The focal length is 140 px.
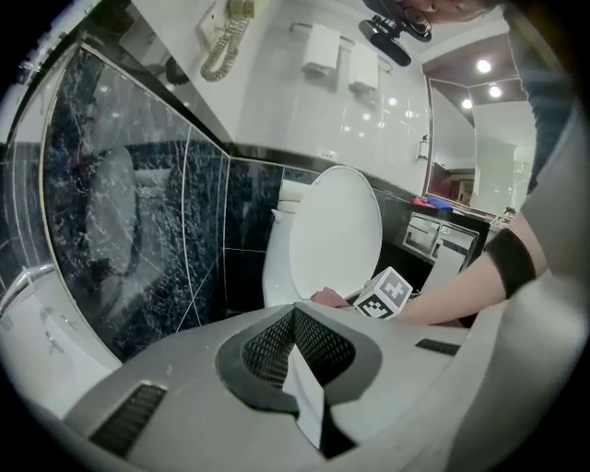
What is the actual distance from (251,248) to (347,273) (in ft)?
1.434

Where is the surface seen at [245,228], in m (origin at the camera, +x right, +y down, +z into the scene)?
(-0.214, -0.029, 0.610)

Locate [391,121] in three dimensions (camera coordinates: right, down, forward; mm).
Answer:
(551, -637, 552)

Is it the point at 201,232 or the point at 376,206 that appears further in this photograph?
the point at 376,206

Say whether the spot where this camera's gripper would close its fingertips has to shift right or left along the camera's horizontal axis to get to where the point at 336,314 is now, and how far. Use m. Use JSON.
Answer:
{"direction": "right", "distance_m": 0.021}

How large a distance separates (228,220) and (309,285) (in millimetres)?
437

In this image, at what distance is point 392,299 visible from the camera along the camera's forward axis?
0.648ft

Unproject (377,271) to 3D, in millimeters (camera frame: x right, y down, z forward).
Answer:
(585, 256, 862)

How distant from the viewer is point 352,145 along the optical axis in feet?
1.874

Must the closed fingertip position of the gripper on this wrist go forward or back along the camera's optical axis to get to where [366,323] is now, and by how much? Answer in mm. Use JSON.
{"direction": "back", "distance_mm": 41}

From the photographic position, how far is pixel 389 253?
80.8cm

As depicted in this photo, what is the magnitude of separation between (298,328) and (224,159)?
0.547 metres

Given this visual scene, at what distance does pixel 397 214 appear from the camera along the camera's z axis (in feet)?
2.030

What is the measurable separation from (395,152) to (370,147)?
188mm

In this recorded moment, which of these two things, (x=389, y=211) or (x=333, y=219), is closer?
(x=333, y=219)

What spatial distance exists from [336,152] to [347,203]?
308mm

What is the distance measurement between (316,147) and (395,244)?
24.17 inches

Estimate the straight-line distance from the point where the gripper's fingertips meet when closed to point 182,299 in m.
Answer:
0.299

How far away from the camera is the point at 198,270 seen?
338mm

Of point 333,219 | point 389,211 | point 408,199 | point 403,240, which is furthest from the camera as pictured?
point 408,199

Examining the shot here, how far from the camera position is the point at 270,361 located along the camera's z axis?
0.235 feet

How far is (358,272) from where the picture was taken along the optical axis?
1.521 ft

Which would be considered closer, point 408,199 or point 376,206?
point 376,206

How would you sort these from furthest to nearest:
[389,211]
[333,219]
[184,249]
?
[389,211]
[333,219]
[184,249]

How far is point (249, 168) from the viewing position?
0.532m

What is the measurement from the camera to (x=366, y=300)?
0.225 metres

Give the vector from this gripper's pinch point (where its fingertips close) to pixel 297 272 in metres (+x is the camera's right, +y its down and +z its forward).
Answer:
(0.005, 0.061, 0.300)
